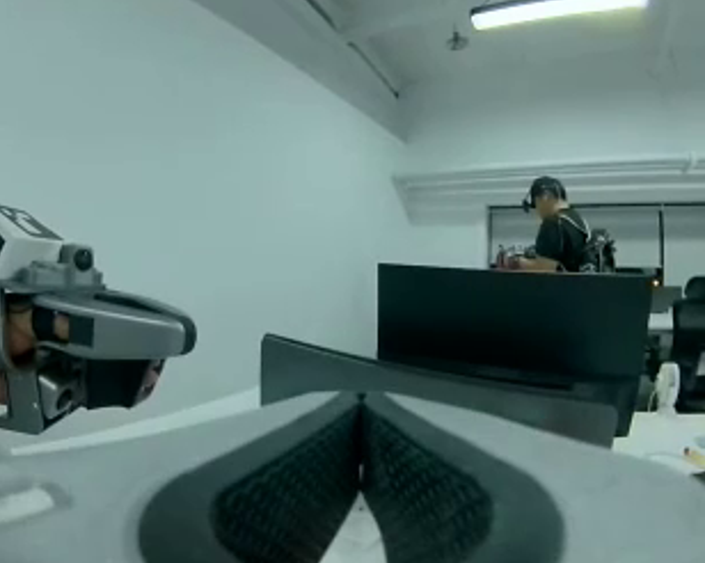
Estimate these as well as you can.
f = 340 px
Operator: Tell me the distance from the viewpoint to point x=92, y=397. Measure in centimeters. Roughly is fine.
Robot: Approximately 24 cm.
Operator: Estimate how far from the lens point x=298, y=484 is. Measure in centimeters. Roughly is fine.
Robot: Estimated at 9 cm.
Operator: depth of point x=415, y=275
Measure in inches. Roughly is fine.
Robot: Around 32 in.
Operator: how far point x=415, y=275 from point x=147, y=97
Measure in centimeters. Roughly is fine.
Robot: approx 144 cm
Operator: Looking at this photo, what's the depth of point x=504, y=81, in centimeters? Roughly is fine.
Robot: Approximately 307 cm.
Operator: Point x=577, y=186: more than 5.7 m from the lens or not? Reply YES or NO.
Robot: NO
